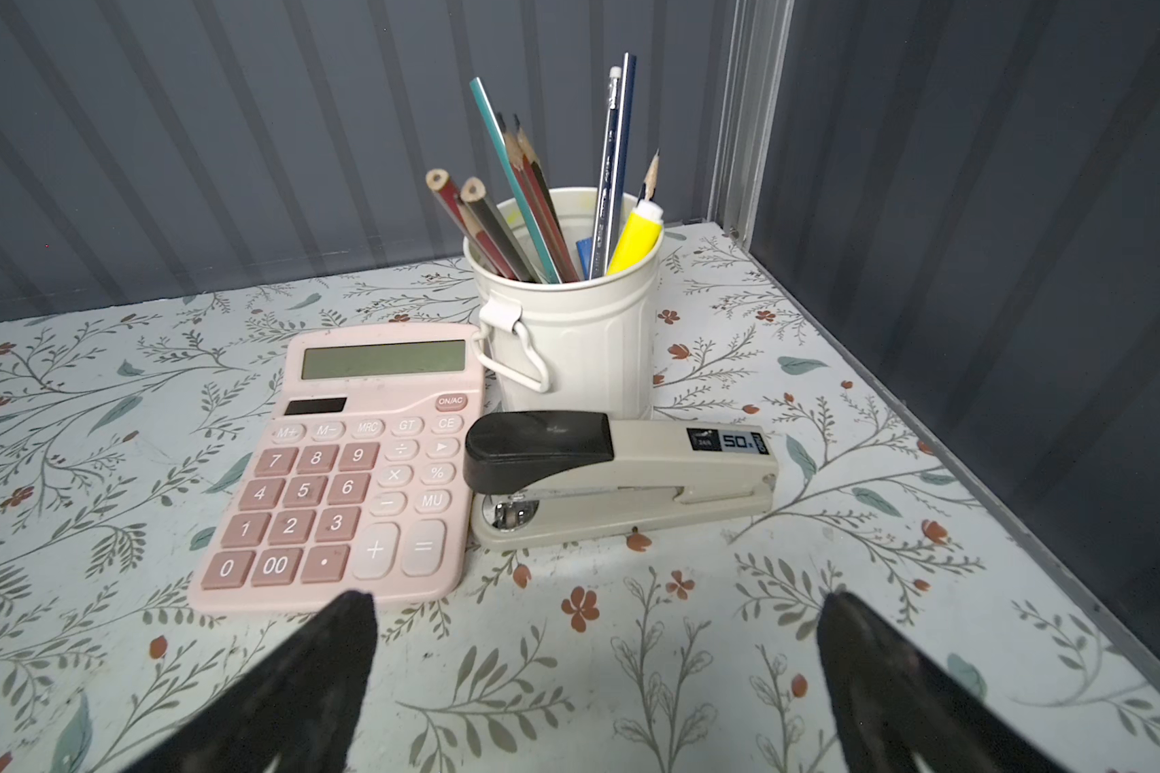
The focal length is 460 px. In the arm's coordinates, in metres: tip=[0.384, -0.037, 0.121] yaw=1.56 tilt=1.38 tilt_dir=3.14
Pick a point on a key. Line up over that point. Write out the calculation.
Key: pixel (379, 539)
Going straight down, the gripper lands at: (597, 771)
Offset right in the image ≈ -0.101 m
Offset up in the image ≈ 0.075 m
Image right, in the arm's axes = (cos(yaw), sin(yaw)) = (cos(1.56), sin(1.56)) = (0.011, 1.000)
Image up, in the arm's axes = (-sin(yaw), cos(yaw)) = (-1.000, 0.011)
Move = offset right × image right + offset up × image up = -0.101 × (0.011, 1.000) + 0.075 × (-1.000, 0.011) = (-0.076, -0.100) m
Target = tip + move = (0.384, -0.037) + (-0.076, -0.100) = (0.308, -0.137) m
Distance to move = √((-0.076)² + (-0.100)²) = 0.126 m
Lined up already (within 0.02 m)? 0.126 ≥ 0.02, so no
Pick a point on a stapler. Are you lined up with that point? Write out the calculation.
Stapler: pixel (564, 474)
Going straight down, the gripper lands at: (597, 771)
Offset right in the image ≈ -0.014 m
Offset up in the image ≈ 0.085 m
Image right, in the arm's axes = (cos(yaw), sin(yaw)) = (cos(1.56), sin(1.56)) = (0.011, 1.000)
Image up, in the arm's axes = (-sin(yaw), cos(yaw)) = (-1.000, 0.011)
Move = offset right × image right + offset up × image up = -0.014 × (0.011, 1.000) + 0.085 × (-1.000, 0.011) = (-0.085, -0.013) m
Target = tip + move = (0.384, -0.037) + (-0.085, -0.013) = (0.299, -0.050) m
Distance to move = √((-0.085)² + (-0.013)²) = 0.086 m
Lined up (within 0.02 m)? 0.086 ≥ 0.02, so no
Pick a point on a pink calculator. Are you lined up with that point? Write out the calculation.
Pink calculator: pixel (347, 510)
Going straight down, the gripper lands at: (597, 771)
Offset right in the image ≈ -0.120 m
Offset up in the image ≈ 0.088 m
Image right, in the arm's axes = (cos(yaw), sin(yaw)) = (cos(1.56), sin(1.56)) = (0.011, 1.000)
Image up, in the arm's axes = (-sin(yaw), cos(yaw)) = (-1.000, 0.011)
Move = offset right × image right + offset up × image up = -0.120 × (0.011, 1.000) + 0.088 × (-1.000, 0.011) = (-0.089, -0.119) m
Target = tip + move = (0.384, -0.037) + (-0.089, -0.119) = (0.295, -0.156) m
Distance to move = √((-0.089)² + (-0.119)²) = 0.149 m
Lined up (within 0.02 m)? 0.149 ≥ 0.02, so no
